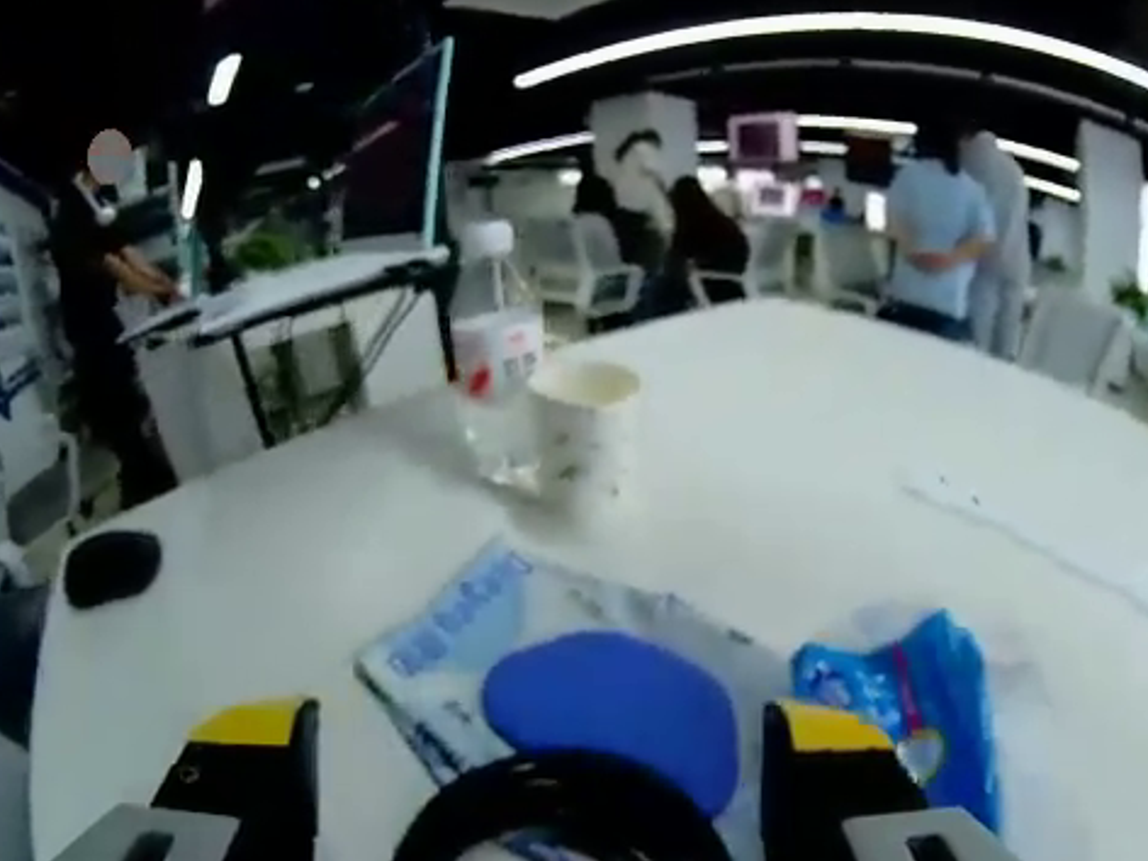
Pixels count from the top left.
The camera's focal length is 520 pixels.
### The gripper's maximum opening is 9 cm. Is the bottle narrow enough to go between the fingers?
yes

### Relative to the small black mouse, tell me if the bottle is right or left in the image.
right

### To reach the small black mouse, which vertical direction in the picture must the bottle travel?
down

